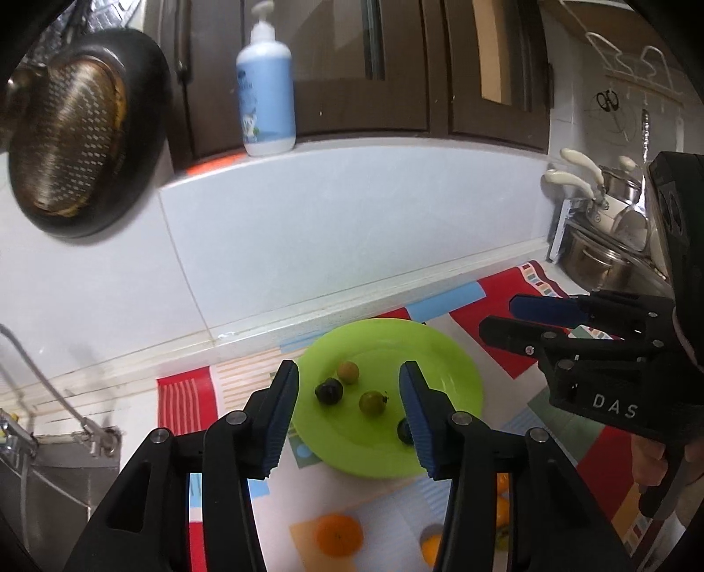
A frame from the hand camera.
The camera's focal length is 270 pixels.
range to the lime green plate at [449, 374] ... 0.29 meters
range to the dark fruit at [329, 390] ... 0.27 meters
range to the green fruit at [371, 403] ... 0.25 meters
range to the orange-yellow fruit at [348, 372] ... 0.29 meters
